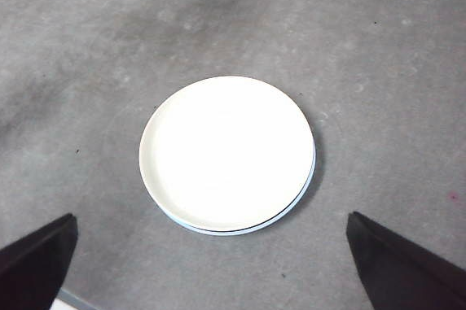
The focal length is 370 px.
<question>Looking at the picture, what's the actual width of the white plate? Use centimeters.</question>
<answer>~20.4 centimetres</answer>
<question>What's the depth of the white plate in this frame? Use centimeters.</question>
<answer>~45.4 centimetres</answer>
